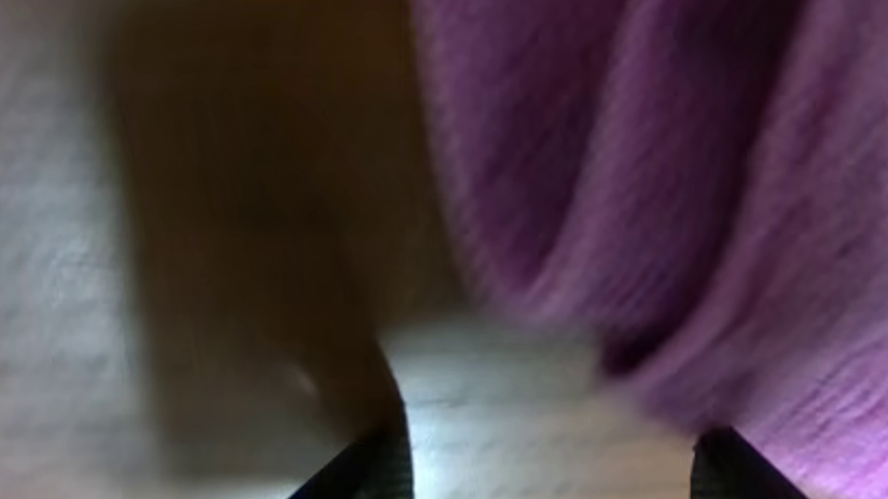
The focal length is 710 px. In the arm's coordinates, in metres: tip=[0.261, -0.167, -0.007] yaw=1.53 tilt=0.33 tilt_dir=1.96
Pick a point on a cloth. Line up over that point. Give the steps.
Cloth: at (826, 48)
Spot straight below the gripper: (519, 421)
Gap right in the picture ≈ 0.038 m
Gap up in the picture ≈ 0.054 m
Picture right, in the arm's axes = (cos(yaw), sin(yaw)) = (cos(1.53), sin(1.53)) = (0.041, 0.999)
Picture up, in the arm's axes = (-sin(yaw), cos(yaw)) = (-0.999, 0.041)
Move = gap right · picture right + gap up · picture up = 0.038 · (0.041, 0.999) + 0.054 · (-0.999, 0.041) = (-0.052, 0.040) m
New position = tip + move = (0.261, -0.167) + (-0.052, 0.040) = (0.209, -0.127) m
Length of the move = √((-0.052)² + 0.040²) = 0.066 m
Lined up to begin with (within 0.02 m)? 0.066 ≥ 0.02, so no
